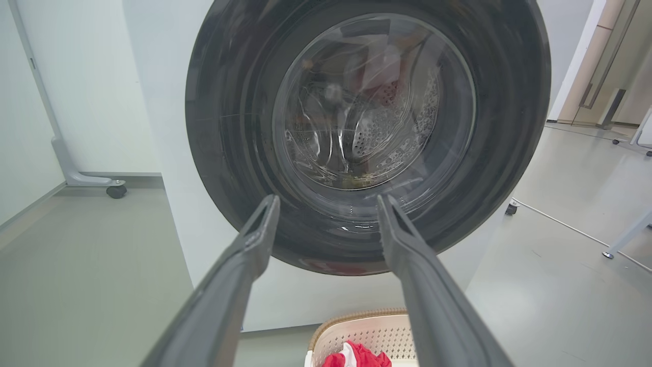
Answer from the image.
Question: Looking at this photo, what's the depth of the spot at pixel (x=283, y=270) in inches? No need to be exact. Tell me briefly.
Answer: Around 19 inches.

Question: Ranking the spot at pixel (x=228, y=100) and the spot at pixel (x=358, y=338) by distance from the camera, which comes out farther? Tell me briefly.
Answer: The spot at pixel (x=358, y=338) lies farther out.

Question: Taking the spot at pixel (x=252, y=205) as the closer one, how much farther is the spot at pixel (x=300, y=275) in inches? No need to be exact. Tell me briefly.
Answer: Estimated 5 inches.

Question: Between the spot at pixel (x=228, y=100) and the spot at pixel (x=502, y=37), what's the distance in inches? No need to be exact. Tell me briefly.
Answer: I get 13 inches.

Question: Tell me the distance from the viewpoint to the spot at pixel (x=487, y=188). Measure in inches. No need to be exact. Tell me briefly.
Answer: 16 inches from the camera.

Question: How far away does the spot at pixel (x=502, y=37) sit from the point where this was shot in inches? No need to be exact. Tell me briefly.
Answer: It's 11 inches away.

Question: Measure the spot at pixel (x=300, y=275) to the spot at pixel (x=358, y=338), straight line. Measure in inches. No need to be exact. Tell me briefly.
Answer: I'd say 7 inches.

